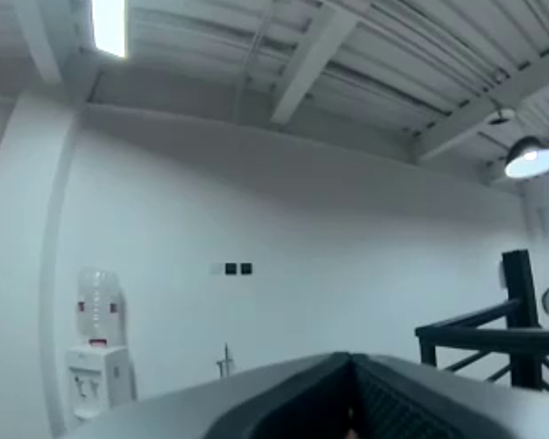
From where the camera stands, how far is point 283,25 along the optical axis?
1.64 metres

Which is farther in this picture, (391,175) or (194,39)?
(391,175)

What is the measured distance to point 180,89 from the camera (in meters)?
2.10

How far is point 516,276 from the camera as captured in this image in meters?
1.24

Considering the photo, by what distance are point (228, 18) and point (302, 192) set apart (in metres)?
1.44

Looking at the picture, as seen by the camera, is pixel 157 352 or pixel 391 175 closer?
pixel 157 352

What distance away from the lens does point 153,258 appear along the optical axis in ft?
5.96

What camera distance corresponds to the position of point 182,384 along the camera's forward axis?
1.64m

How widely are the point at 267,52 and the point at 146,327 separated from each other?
2086 millimetres

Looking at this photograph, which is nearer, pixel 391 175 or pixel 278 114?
pixel 278 114

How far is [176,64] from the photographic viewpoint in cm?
199.5

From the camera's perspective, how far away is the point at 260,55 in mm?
1913

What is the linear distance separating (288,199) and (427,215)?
1.71m

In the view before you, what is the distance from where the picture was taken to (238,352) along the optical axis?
5.937ft

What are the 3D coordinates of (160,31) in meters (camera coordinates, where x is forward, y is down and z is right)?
(1.668, -1.298, -0.850)

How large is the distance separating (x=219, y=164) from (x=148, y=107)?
71.2cm

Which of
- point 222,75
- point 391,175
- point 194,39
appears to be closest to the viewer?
point 194,39

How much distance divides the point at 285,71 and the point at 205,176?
1048 millimetres

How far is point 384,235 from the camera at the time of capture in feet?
8.06

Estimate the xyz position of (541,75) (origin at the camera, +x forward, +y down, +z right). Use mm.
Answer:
(1360, -1269, 2112)

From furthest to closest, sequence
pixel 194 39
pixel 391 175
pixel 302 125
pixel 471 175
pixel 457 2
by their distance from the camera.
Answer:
pixel 471 175 > pixel 391 175 > pixel 302 125 > pixel 194 39 > pixel 457 2

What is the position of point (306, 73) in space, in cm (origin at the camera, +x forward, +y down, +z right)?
(172.3, -101.1, 18.6)

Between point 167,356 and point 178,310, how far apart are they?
31.7 cm
